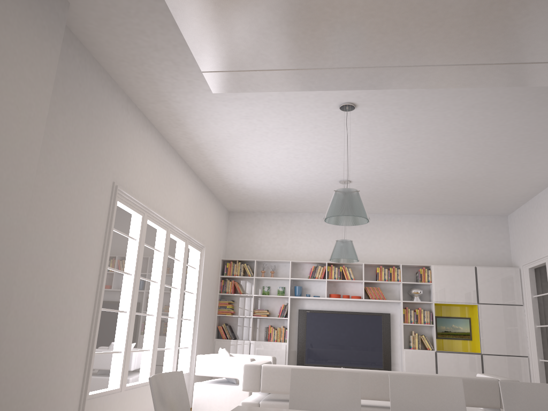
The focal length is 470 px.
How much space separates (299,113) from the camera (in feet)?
17.2

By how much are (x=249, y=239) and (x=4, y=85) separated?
6.81m

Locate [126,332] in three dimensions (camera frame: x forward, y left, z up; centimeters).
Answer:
(509, 159, -147)

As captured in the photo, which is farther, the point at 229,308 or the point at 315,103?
the point at 229,308

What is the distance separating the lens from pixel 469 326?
8.39m

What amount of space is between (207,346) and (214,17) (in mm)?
6175

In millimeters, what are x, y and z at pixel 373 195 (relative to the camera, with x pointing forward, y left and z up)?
(8089, -1702, -1)

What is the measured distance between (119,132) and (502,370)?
709 cm

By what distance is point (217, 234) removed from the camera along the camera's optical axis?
8.77 meters

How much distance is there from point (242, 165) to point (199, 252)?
1731 millimetres

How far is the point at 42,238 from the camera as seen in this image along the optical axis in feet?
11.9

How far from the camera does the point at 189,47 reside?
381cm

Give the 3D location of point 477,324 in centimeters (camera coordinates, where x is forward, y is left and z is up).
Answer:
(819, -352, -222)

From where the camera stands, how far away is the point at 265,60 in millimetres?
3936

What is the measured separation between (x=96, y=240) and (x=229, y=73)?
196 cm

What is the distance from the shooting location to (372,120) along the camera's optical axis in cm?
532

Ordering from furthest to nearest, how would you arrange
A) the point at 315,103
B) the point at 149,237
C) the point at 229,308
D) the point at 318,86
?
the point at 229,308 > the point at 149,237 > the point at 315,103 > the point at 318,86

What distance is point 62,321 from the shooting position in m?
3.89

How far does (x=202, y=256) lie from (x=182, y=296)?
3.49 feet

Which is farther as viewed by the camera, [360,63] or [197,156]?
[197,156]

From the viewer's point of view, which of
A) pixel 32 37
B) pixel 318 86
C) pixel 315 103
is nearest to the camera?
pixel 32 37

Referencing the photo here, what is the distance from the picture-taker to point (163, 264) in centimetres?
612

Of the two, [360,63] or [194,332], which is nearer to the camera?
[360,63]
